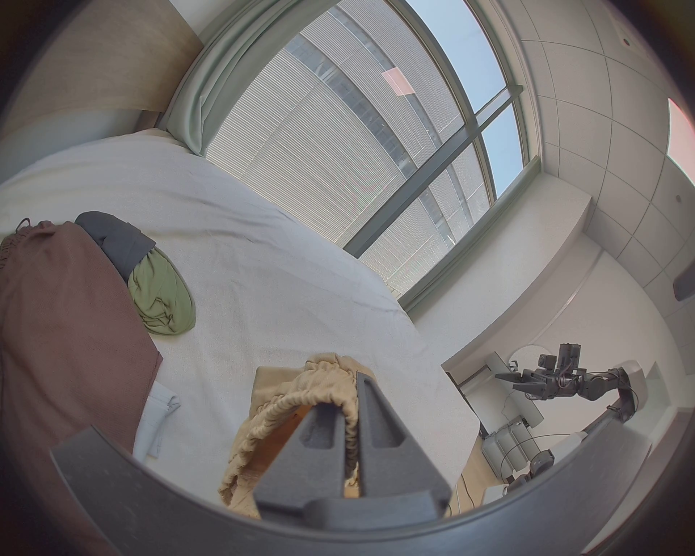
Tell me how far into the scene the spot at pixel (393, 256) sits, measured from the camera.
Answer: 71.4 inches
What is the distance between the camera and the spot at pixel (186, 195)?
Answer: 16.7 inches
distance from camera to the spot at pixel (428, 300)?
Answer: 82.7 inches
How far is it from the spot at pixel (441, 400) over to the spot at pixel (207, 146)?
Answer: 66.1 inches
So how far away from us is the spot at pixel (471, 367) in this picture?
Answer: 79.4 inches
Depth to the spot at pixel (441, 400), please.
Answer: 26.6 inches
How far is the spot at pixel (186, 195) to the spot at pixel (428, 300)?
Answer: 89.3 inches
